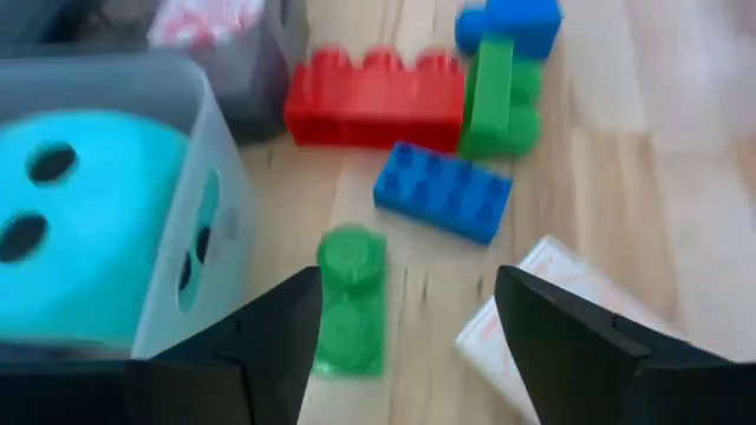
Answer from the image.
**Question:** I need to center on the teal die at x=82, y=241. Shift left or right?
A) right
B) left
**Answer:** B) left

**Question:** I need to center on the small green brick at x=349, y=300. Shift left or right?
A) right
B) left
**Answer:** B) left

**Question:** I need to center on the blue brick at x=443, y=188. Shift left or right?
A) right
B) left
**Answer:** A) right

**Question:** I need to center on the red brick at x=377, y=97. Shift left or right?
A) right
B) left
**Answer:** B) left

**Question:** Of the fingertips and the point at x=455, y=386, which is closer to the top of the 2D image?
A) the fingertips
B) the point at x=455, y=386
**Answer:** A) the fingertips

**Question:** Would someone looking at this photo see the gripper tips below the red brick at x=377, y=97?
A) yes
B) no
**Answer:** A) yes

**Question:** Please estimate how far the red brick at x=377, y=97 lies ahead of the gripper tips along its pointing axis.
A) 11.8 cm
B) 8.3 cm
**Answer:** A) 11.8 cm

